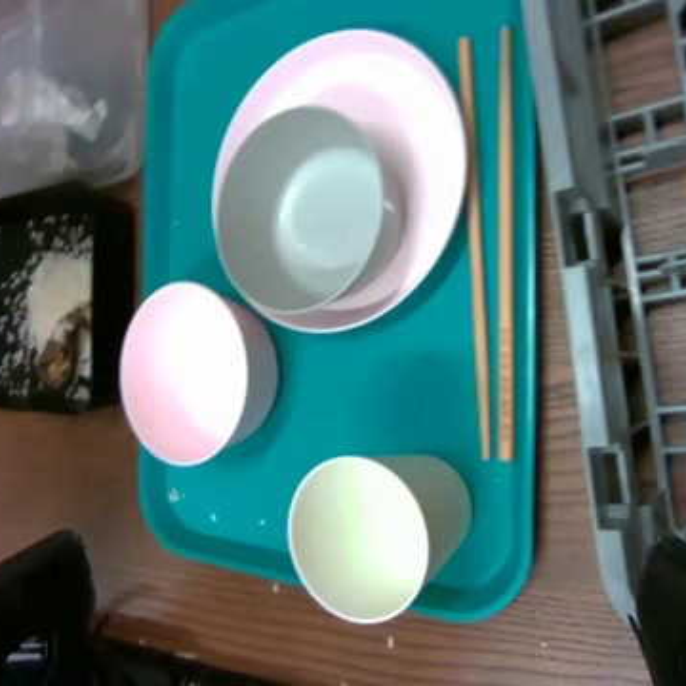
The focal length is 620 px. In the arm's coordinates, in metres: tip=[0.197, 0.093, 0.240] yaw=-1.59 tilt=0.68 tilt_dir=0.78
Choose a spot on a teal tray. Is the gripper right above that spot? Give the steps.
Teal tray: pixel (378, 397)
Going straight down, the gripper lands at: (570, 447)
Offset right in the image ≈ -0.135 m
Offset up in the image ≈ 0.008 m
Image right, in the arm's axes = (cos(yaw), sin(yaw)) = (cos(-1.59), sin(-1.59)) = (-0.019, -1.000)
Image up, in the arm's axes = (-sin(yaw), cos(yaw)) = (1.000, -0.019)
Move = offset right × image right + offset up × image up = -0.135 × (-0.019, -1.000) + 0.008 × (1.000, -0.019) = (0.011, 0.135) m
Target = tip + move = (0.197, 0.093) + (0.011, 0.135) = (0.208, 0.228) m
Length of the move = √(0.011² + 0.135²) = 0.135 m
Lined up (within 0.02 m)? 0.135 ≥ 0.02, so no
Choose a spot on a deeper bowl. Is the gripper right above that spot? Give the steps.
Deeper bowl: pixel (311, 202)
Going straight down, the gripper lands at: (570, 447)
Offset right in the image ≈ -0.182 m
Offset up in the image ≈ 0.133 m
Image right, in the arm's axes = (cos(yaw), sin(yaw)) = (cos(-1.59), sin(-1.59)) = (-0.019, -1.000)
Image up, in the arm's axes = (-sin(yaw), cos(yaw)) = (1.000, -0.019)
Move = offset right × image right + offset up × image up = -0.182 × (-0.019, -1.000) + 0.133 × (1.000, -0.019) = (0.136, 0.179) m
Target = tip + move = (0.197, 0.093) + (0.136, 0.179) = (0.333, 0.272) m
Length of the move = √(0.136² + 0.179²) = 0.225 m
Lined up (within 0.02 m)? 0.225 ≥ 0.02, so no
